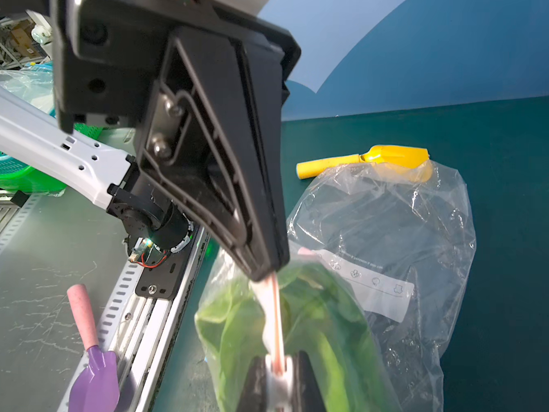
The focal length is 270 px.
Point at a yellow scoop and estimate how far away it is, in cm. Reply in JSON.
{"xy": [363, 158], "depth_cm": 46.8}
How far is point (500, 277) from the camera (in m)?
0.323
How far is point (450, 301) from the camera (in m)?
0.322
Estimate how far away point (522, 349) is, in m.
0.282
